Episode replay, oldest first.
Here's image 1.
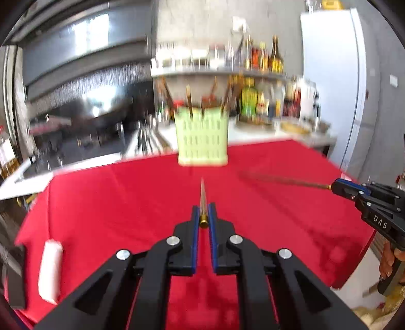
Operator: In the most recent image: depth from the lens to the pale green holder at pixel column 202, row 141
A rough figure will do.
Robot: It's about 41 centimetres away.
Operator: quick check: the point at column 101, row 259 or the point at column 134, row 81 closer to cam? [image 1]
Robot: The point at column 101, row 259, by the look of it.
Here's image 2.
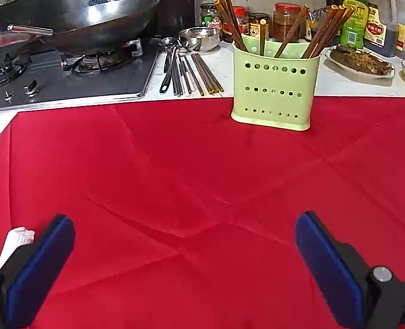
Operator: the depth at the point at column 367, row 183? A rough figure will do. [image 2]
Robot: 35 centimetres from the camera.
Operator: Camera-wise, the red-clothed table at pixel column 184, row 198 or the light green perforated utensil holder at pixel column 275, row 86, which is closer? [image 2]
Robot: The closer one is the red-clothed table.
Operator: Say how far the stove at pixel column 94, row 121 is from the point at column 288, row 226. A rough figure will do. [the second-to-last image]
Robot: Close to 65 centimetres.
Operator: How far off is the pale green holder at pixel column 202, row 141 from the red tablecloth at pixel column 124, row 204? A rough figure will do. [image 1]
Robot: My estimate is 24 centimetres.
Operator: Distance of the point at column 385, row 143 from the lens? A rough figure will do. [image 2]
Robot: 41 centimetres from the camera.
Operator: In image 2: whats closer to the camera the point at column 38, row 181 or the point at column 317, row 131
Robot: Looks like the point at column 38, row 181.
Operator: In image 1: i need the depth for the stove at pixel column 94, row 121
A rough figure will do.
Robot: Maybe 47 centimetres.
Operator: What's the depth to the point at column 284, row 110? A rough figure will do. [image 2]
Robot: Roughly 44 centimetres from the viewpoint.
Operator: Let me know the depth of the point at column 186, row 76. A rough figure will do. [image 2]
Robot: Maybe 63 centimetres.
